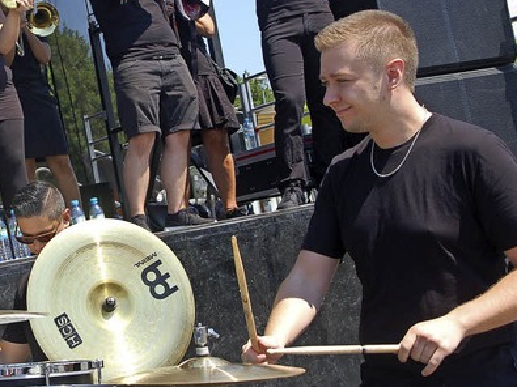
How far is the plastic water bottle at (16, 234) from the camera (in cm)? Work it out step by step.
Opposite edges: (9, 212), (27, 257)
Actual size ≈ 30.2 cm
Size in pixels = √((27 − 9)² + (257 − 212)²) = 48 px
Focal length ≈ 1110 px
Distance = focal length × actual size ÷ size in pixels = 1110 × 30.2 ÷ 48 = 698.4 cm
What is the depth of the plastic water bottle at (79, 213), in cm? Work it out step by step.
Opposite edges: (74, 200), (79, 223)
Actual size ≈ 14.2 cm
Size in pixels = √((79 − 74)² + (223 − 200)²) = 24 px
Distance = focal length × actual size ÷ size in pixels = 1110 × 14.2 ÷ 24 = 656.8 cm
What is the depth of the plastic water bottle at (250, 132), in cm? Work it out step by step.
Opposite edges: (245, 116), (252, 148)
Actual size ≈ 28.6 cm
Size in pixels = √((252 − 245)² + (148 − 116)²) = 33 px
Distance = focal length × actual size ÷ size in pixels = 1110 × 28.6 ÷ 33 = 962.0 cm
